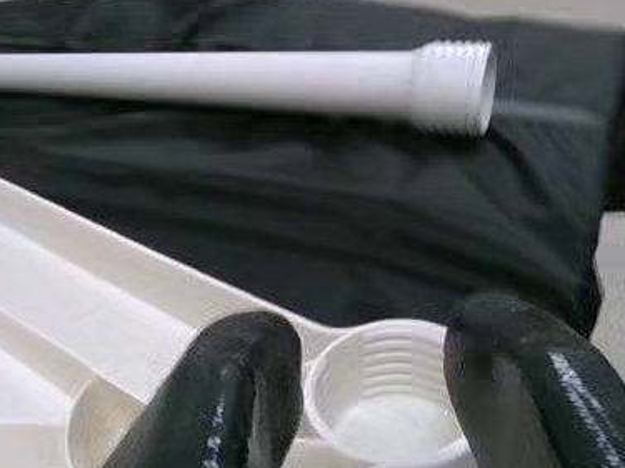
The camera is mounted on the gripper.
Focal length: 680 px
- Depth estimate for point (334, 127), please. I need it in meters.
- About 0.361 meters.
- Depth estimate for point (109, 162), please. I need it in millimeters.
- 362 millimeters.
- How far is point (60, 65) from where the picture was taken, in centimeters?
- Maybe 43.4 centimeters.
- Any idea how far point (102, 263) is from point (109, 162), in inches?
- It's about 4.7 inches.
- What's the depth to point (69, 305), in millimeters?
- 245 millimeters or so.
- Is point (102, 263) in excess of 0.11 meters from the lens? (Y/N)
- Y
